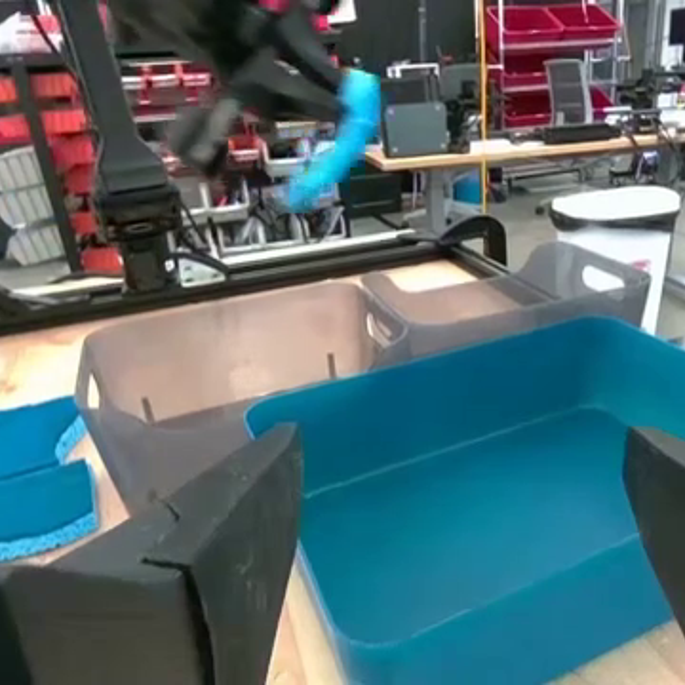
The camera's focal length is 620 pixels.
* **lateral and vertical end effector move to the teal tray seen at 566,457:** right: 9 cm and down: 15 cm
* **the teal tray seen at 566,457 along-axis offset from fingertips:** 24 cm
